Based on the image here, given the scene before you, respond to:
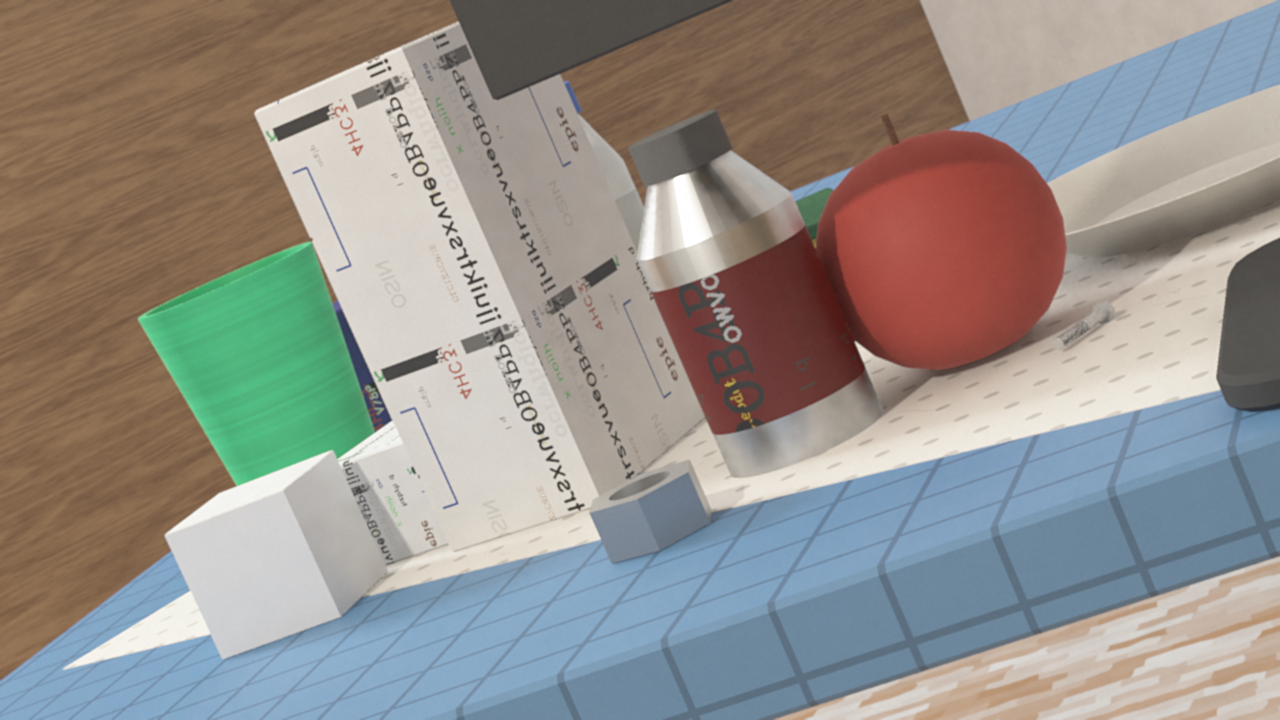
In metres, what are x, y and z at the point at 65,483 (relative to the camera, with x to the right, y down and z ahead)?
(-0.816, 0.175, 3.989)

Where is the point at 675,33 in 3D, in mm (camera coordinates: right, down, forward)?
(62, -567, 4878)

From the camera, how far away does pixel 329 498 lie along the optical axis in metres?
0.957

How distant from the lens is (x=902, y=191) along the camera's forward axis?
0.869m

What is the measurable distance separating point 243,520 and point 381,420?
0.233 metres

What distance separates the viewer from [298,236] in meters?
4.310

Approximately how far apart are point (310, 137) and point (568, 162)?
0.314 ft

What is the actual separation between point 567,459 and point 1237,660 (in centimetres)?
188.6

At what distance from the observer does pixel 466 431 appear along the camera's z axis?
3.096 feet

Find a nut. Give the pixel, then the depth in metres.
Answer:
[650,512], 0.825 metres

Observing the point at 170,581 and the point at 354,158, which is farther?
the point at 170,581

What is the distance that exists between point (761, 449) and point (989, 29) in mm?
4425

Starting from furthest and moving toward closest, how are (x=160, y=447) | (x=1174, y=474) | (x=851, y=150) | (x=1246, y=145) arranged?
(x=851, y=150) > (x=160, y=447) > (x=1246, y=145) > (x=1174, y=474)

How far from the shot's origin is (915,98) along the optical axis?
5238mm

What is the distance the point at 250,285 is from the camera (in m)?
1.074

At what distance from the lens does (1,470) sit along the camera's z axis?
3.929 m

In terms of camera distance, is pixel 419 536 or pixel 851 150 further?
pixel 851 150

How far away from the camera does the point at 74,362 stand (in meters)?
4.029

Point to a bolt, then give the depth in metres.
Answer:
(1086, 324), 0.865 metres
